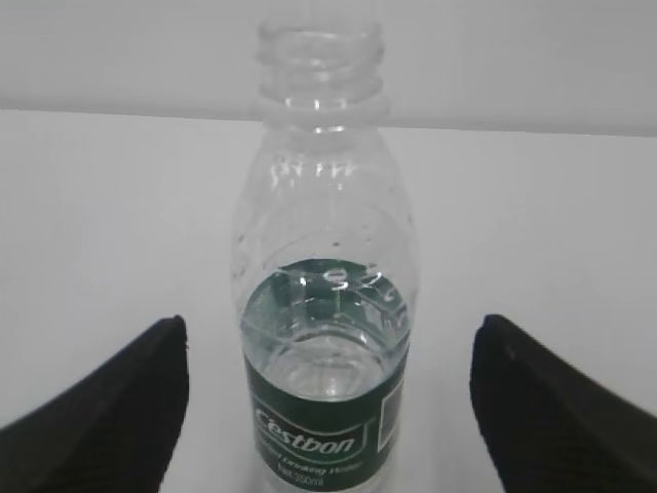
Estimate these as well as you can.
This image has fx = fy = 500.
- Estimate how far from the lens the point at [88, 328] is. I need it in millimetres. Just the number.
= 277
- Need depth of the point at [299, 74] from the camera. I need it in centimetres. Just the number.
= 47
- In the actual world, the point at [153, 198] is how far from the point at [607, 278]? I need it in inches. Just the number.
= 12
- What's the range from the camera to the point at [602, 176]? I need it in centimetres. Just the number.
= 39
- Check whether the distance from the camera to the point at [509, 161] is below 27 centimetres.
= No
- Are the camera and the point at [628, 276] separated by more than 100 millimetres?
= Yes
